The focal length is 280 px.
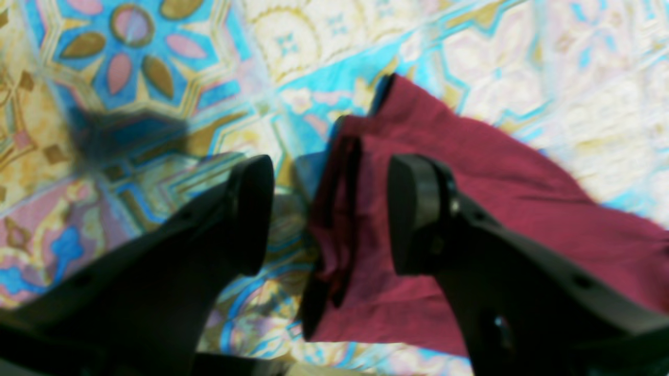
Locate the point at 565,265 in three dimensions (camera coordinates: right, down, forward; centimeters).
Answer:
(4.8, 1.6, 6.0)

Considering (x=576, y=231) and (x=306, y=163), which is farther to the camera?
(x=576, y=231)

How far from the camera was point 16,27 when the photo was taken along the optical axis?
0.370 feet

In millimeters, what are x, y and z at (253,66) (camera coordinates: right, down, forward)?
(-42, -61, 139)

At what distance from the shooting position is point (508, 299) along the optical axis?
6.7cm

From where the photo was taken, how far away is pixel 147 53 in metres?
0.127

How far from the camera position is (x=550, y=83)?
191mm

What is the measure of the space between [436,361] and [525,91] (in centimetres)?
20.2

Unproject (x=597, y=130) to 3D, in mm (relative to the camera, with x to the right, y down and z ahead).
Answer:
(194, -46, 212)

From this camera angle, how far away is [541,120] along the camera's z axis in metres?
0.195

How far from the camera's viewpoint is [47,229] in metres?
0.130

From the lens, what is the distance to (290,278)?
16.7 cm

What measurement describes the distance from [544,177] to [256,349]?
20.7 centimetres

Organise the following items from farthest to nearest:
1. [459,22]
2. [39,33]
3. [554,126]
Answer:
[554,126]
[459,22]
[39,33]

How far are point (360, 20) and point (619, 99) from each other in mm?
213

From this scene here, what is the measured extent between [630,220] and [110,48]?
328 mm

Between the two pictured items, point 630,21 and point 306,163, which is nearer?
point 306,163

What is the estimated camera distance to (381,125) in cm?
15.1

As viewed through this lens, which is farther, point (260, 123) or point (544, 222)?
point (544, 222)

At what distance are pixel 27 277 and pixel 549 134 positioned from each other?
31.4 cm

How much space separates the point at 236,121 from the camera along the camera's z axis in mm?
142

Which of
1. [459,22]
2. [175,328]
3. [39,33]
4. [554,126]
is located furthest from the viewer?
[554,126]

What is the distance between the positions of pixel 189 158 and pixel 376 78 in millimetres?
107
